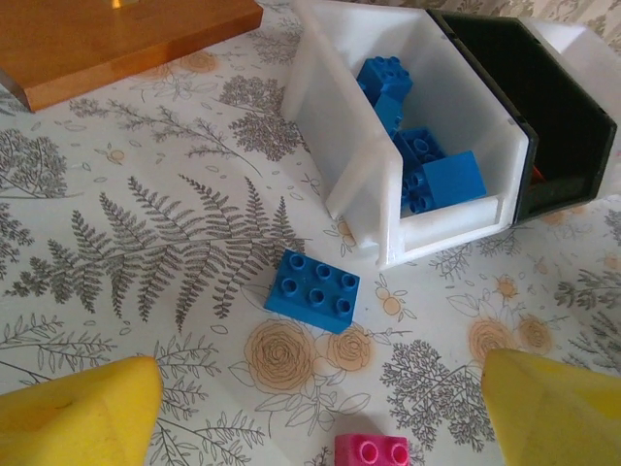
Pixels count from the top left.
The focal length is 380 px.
From the viewpoint of this photo, the pink brick located at x=373, y=450 is 17.6 centimetres away.
From the lens, the blue brick located at x=311, y=290 is about 20.7 centimetres away.
Going straight from the blue brick located at x=311, y=290 to point x=223, y=88 covers 18.5 centimetres.
The photo places point x=592, y=387 at a depth of 7.0 centimetres.
The photo places point x=223, y=88 at a depth of 29.7 centimetres.
From the viewpoint of this photo, point x=395, y=370 is 22.4 centimetres away.
The distance from the camera to point x=310, y=181 is 27.8 centimetres.
